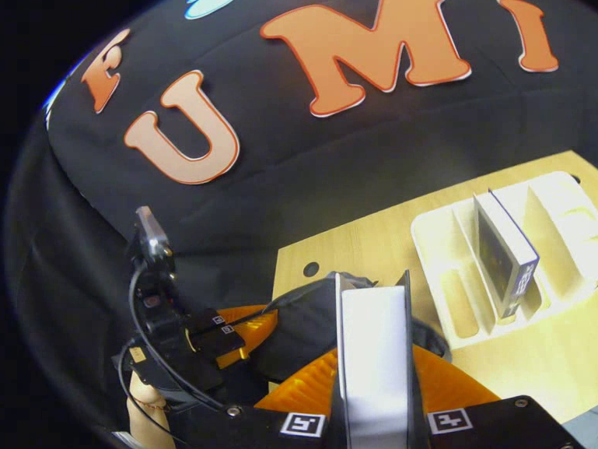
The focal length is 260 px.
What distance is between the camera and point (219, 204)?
0.705 m

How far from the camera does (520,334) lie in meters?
0.281

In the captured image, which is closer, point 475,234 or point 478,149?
point 475,234

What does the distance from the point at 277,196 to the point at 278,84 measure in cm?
33.8

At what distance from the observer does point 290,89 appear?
462 millimetres

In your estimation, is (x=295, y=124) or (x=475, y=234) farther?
(x=295, y=124)

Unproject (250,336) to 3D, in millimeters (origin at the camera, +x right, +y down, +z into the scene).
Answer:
(-73, 163, 299)

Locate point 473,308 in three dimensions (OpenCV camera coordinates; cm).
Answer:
(34.1, 19.2, 38.3)

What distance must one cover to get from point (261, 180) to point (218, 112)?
23.5cm

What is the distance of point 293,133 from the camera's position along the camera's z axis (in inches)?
21.18

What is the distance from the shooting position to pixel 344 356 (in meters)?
0.109

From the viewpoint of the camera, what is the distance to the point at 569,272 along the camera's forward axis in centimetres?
21.6

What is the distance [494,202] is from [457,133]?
0.330m

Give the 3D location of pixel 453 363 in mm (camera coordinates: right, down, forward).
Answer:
(278, 305, 336)

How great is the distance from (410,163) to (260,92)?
42.5 cm

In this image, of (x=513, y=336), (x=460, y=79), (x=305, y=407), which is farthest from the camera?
(x=460, y=79)

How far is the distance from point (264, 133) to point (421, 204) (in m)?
0.493

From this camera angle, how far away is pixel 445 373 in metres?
0.082

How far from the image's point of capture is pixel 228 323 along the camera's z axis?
30.9cm

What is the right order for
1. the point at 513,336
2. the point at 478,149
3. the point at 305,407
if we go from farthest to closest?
1. the point at 478,149
2. the point at 513,336
3. the point at 305,407

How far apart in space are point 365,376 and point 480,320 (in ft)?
1.411

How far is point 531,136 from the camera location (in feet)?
1.473

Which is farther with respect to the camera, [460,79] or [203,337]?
[460,79]
